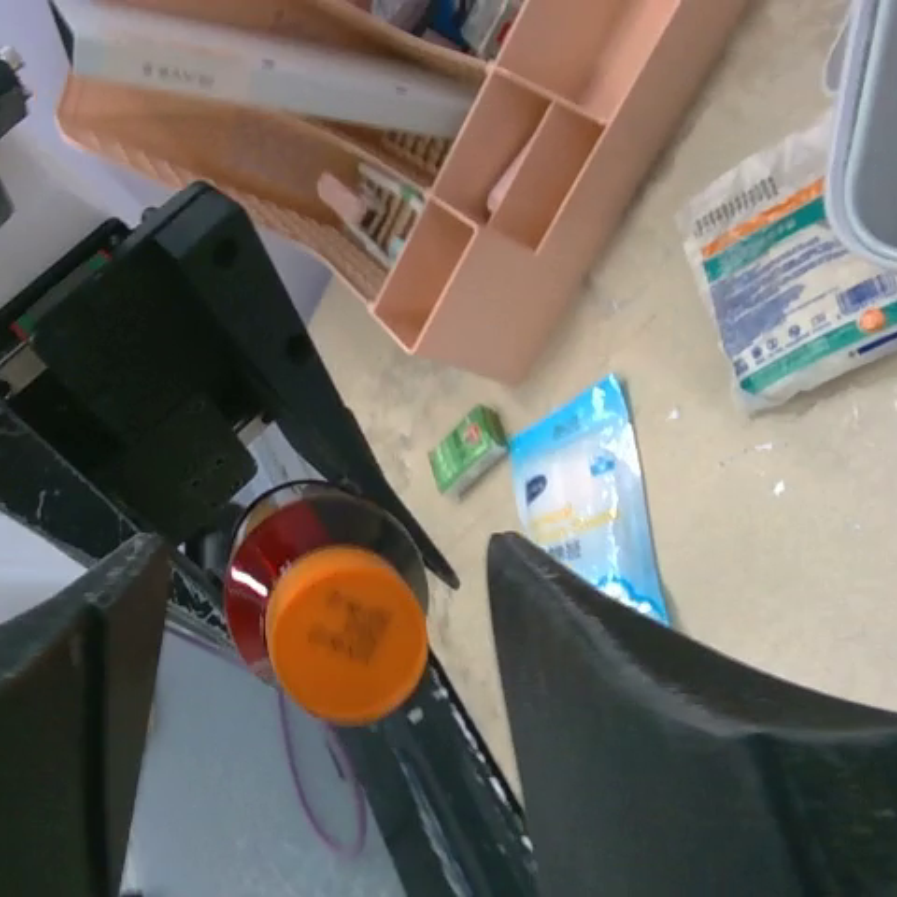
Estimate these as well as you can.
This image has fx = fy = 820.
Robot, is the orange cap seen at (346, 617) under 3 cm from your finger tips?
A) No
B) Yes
B) Yes

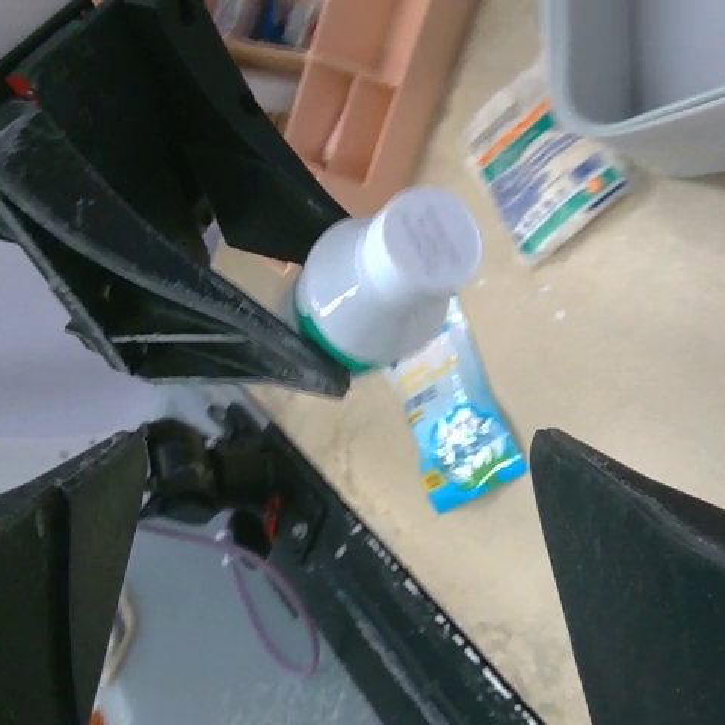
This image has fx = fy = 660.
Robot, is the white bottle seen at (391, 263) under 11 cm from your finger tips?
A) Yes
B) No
A) Yes

